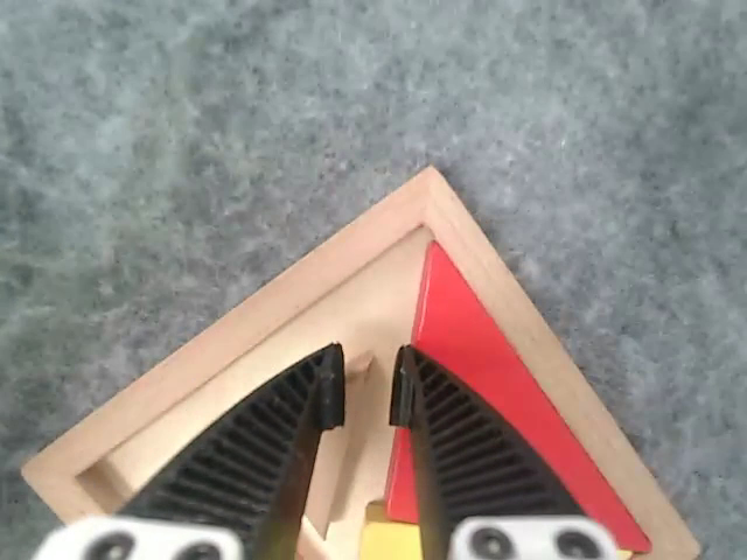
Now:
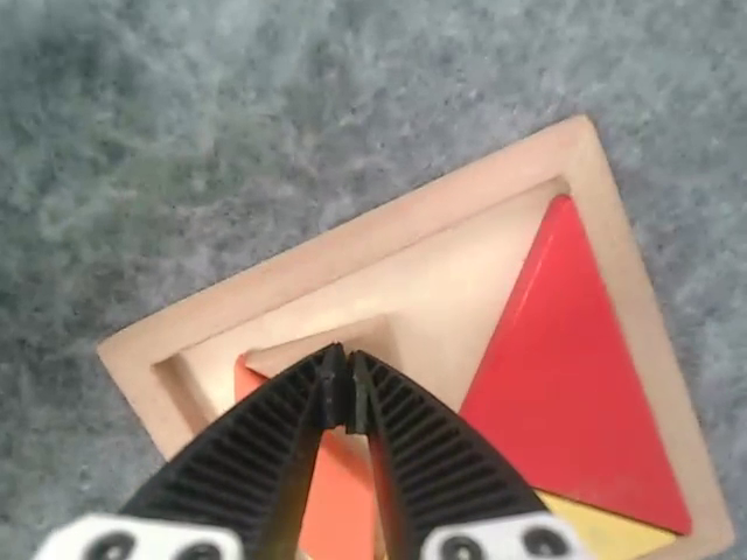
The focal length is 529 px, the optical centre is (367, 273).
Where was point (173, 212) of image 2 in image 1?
[86, 320]
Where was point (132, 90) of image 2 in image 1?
[34, 217]
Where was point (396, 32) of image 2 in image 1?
[261, 124]
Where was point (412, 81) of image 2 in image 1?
[285, 163]
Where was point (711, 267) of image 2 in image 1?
[612, 285]
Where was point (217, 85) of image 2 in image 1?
[109, 199]
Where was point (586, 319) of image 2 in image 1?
[494, 356]
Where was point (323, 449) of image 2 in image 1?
hidden
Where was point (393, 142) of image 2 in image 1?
[279, 221]
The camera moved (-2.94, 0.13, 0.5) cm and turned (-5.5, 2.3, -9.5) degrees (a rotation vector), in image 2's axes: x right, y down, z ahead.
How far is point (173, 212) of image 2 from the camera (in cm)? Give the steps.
Match in image 1: (86, 320)
Lens distortion: small
Without the rotation = (86, 320) rotated by (5.5, -2.3, 9.5) degrees = (58, 220)
Disparity in x = 58 − 173 = -115 px
Pixels from centre = 58 − 367 = -309 px
Depth = (focal length × move right − pixels from centre × move ahead) / disparity = (529 × (-2.94) − (-309) × 0.5) / (-115) = (-1555.26 − (-154.5)) / (-115) = -1400.76 / (-115) = 12.2 cm
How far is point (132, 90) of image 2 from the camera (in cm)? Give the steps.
Match in image 1: (34, 217)
Lens distortion: small
Without the rotation = (34, 217) rotated by (5.5, -2.3, 9.5) degrees = (15, 104)
Disparity in x = 15 − 132 = -117 px
Pixels from centre = 15 − 367 = -352 px
Depth = (focal length × move right − pixels from centre × move ahead) / disparity = (529 × (-2.94) − (-352) × 0.5) / (-117) = (-1555.26 − (-176)) / (-117) = -1379.26 / (-117) = 11.8 cm
